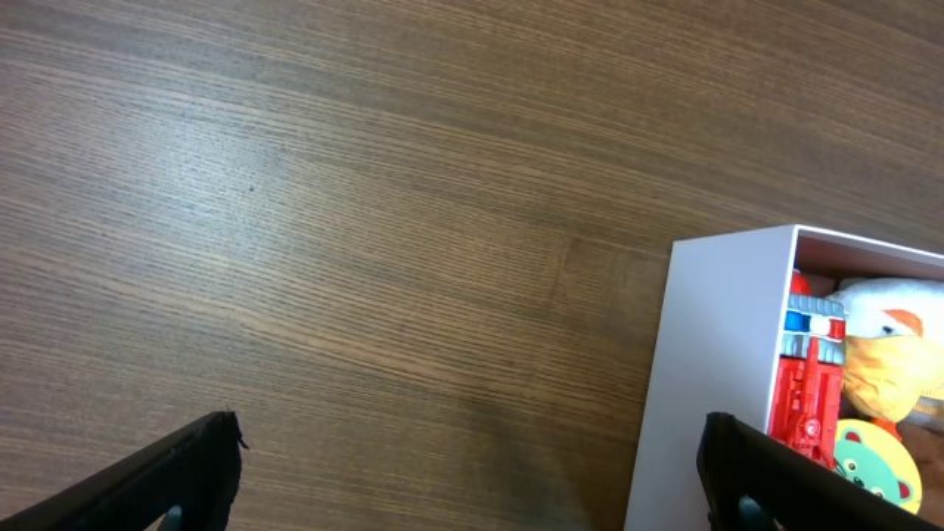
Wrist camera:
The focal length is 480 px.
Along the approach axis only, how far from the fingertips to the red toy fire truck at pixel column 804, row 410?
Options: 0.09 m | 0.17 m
0.09 m
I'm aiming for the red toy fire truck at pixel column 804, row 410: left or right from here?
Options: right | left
right
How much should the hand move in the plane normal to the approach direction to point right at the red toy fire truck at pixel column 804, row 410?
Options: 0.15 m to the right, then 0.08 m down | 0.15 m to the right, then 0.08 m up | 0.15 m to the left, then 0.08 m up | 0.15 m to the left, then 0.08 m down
0.15 m to the right, then 0.08 m down
